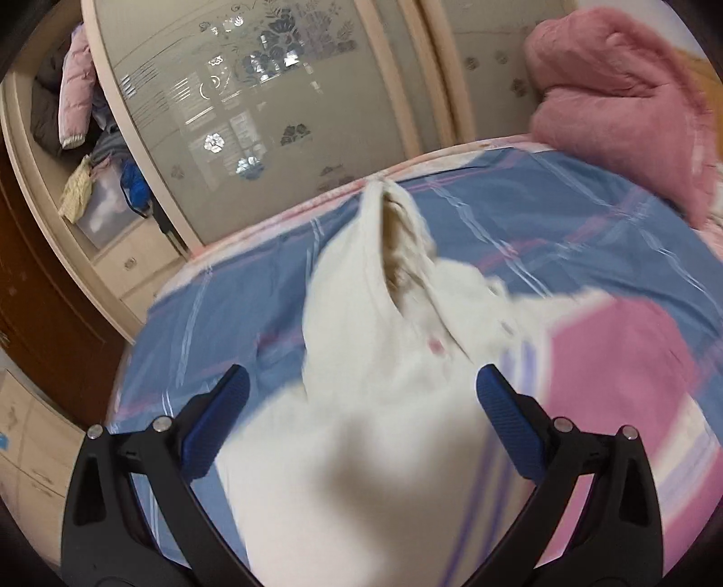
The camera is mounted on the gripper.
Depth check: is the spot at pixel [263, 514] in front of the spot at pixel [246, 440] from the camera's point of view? Yes.
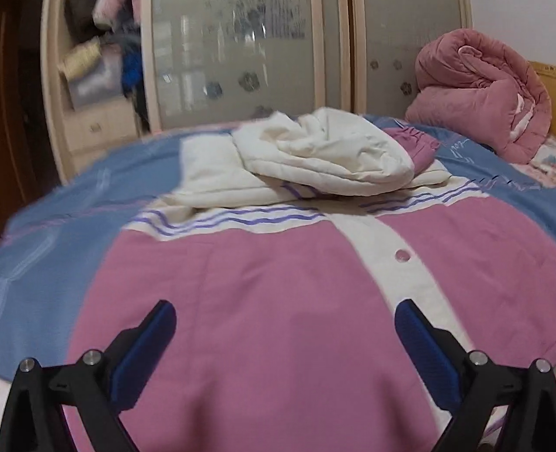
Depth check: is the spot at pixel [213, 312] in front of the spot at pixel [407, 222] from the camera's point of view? Yes.
